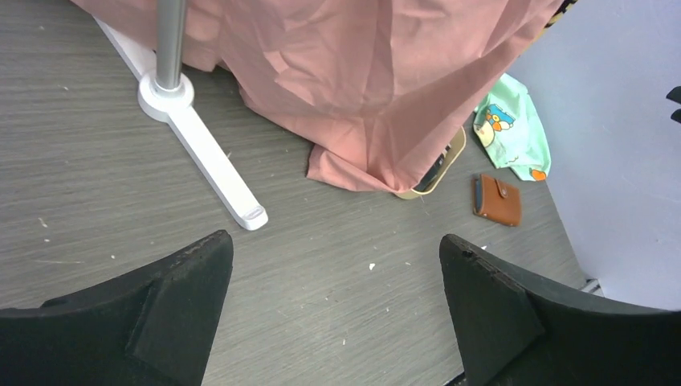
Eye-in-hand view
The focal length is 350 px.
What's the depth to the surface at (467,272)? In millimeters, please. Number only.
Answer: 113
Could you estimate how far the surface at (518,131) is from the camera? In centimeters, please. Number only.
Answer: 67.3
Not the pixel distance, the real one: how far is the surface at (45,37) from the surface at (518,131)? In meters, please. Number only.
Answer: 0.730
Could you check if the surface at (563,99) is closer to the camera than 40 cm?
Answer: no
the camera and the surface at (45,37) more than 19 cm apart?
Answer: yes
